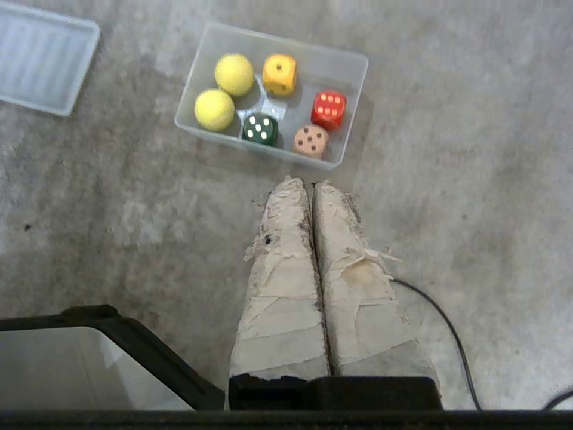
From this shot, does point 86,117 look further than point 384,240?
Yes

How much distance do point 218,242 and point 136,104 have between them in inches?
11.36

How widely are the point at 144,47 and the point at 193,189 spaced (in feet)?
0.927

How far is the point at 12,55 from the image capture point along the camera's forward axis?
701 mm

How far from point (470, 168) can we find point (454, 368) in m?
0.314

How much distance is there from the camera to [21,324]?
0.399 meters

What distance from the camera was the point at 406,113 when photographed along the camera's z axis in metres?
0.643

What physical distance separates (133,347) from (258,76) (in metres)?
0.469

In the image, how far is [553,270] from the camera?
1.981 ft

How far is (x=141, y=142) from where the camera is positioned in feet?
2.176

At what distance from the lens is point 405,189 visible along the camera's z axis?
2.054 ft

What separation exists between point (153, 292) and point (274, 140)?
1.048 ft

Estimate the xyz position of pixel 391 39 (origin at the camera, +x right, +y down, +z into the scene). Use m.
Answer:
(0.179, -0.302, 0.663)

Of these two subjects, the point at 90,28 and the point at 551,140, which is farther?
the point at 90,28

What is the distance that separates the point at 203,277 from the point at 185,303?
5.1cm

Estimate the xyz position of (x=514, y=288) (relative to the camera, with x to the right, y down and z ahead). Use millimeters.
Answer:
(354, 115, 600)

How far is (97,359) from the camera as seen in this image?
37.4 cm

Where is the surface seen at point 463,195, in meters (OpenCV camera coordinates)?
(0.283, -0.031, 0.621)

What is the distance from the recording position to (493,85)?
2.110ft

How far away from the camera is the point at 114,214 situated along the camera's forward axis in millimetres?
649

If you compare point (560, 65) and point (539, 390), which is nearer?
point (539, 390)
